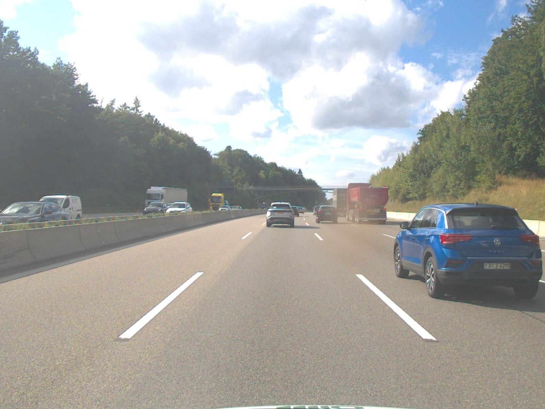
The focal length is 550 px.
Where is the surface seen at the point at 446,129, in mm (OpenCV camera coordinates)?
(19585, -8080, 61208)

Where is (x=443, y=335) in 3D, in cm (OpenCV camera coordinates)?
(203, 148, 649)

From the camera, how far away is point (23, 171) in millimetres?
77338

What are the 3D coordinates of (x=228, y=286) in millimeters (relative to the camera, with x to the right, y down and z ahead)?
(-828, 1461, 10325)

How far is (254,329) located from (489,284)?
3257 mm

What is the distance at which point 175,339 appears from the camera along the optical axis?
6.27 meters

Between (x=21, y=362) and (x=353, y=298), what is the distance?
533cm

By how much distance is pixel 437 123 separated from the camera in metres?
61.7

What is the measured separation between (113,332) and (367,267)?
318 inches

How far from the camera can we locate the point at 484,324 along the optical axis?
7.09 meters

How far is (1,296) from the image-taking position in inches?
360

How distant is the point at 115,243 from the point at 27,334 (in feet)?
45.0

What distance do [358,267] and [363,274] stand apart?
1490mm

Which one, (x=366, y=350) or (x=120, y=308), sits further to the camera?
(x=120, y=308)

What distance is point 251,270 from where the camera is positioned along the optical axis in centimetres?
1283

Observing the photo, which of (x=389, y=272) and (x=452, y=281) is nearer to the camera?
(x=452, y=281)

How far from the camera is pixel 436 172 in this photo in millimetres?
69305

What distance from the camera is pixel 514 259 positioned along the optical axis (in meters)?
7.40

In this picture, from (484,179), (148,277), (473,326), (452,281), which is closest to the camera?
(473,326)

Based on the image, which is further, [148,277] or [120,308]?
[148,277]

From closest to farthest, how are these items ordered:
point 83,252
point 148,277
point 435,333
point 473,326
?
point 435,333 → point 473,326 → point 148,277 → point 83,252

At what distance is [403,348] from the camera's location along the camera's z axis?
585cm

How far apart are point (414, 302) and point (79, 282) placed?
628 centimetres
